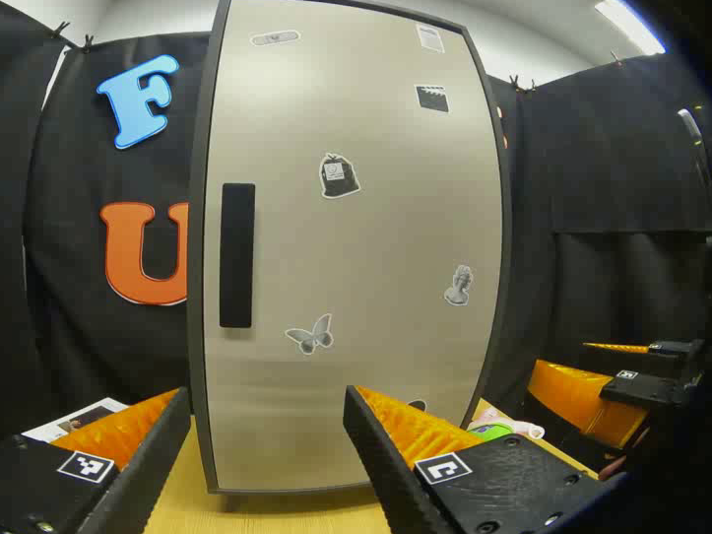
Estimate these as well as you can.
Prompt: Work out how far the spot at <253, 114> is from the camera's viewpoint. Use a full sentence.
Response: From the lens, the spot at <253, 114> is about 0.280 metres away.

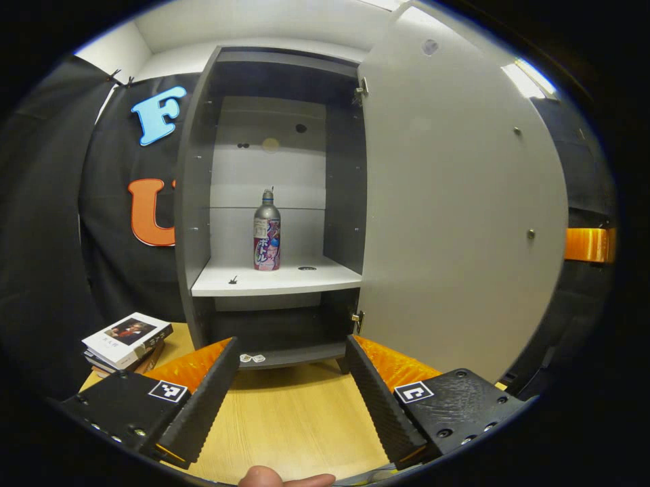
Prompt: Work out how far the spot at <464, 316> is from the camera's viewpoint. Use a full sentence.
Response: From the lens, the spot at <464, 316> is about 0.213 metres away.

